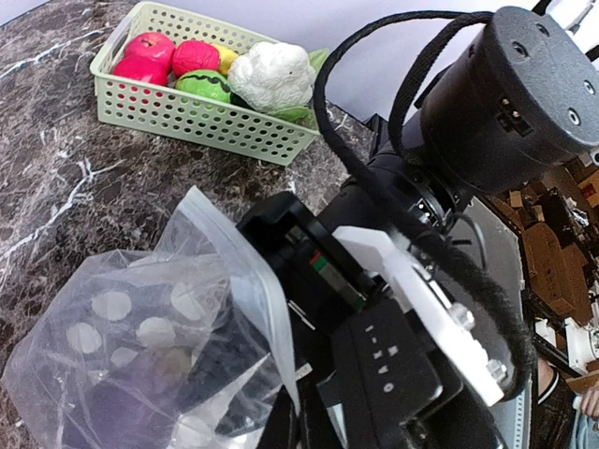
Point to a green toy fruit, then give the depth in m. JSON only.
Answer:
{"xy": [204, 86], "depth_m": 0.340}

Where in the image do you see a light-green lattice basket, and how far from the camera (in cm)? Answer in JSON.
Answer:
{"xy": [200, 126], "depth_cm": 36.5}

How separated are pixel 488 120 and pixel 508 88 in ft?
0.050

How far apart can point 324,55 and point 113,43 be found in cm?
28.9

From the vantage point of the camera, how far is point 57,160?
0.292m

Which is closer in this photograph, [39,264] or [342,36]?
[39,264]

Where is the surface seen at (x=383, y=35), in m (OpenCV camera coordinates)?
(0.178, -0.370, 0.530)

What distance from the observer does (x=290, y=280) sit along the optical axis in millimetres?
115

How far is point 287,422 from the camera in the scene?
0.069 m

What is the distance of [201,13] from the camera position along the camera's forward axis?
575mm

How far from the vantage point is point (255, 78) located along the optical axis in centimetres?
36.7

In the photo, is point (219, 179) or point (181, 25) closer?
point (219, 179)

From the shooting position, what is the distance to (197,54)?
36.5cm

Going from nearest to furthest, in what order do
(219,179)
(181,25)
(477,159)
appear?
(477,159) < (219,179) < (181,25)

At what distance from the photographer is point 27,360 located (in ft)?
0.610

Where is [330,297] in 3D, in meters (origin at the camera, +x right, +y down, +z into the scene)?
(0.014, 0.026, 0.114)

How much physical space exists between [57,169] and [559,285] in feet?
7.017

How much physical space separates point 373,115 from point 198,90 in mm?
442

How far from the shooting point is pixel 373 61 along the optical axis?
1.897 ft

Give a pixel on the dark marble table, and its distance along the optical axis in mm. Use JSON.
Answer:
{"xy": [56, 187], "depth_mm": 280}
